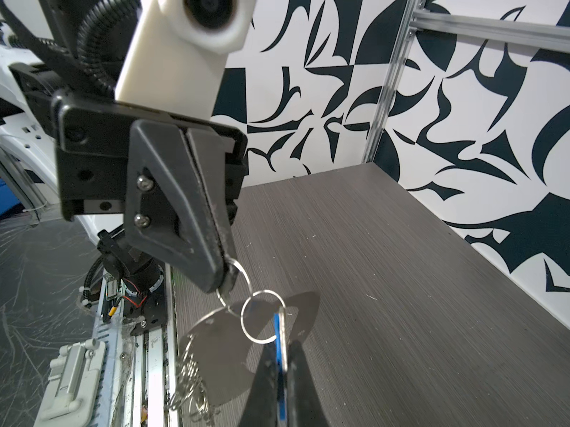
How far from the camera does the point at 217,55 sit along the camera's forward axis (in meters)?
0.124

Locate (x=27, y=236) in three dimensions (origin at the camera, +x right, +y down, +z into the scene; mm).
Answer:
(-587, 49, 534)

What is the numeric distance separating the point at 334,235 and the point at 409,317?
0.756 feet

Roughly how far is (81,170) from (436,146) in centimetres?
80.5

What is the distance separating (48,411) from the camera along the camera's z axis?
12.01 inches

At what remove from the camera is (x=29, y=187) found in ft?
1.818

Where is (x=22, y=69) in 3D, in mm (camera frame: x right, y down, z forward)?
(-229, -118, 206)

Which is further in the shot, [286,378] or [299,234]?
[299,234]

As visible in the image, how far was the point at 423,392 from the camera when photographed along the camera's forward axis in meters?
0.377

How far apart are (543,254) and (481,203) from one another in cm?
15.4

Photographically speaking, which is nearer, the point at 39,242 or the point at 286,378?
the point at 286,378

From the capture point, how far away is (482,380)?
0.396 m

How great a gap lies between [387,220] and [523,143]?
12.30 inches

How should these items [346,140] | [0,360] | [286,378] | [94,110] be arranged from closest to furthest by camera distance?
[286,378] → [94,110] → [0,360] → [346,140]

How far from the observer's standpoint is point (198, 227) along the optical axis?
0.098m

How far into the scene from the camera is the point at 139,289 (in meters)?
0.432

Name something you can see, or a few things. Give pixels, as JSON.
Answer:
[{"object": "blue-tagged key", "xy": [277, 331]}]

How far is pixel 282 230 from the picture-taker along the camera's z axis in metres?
0.609
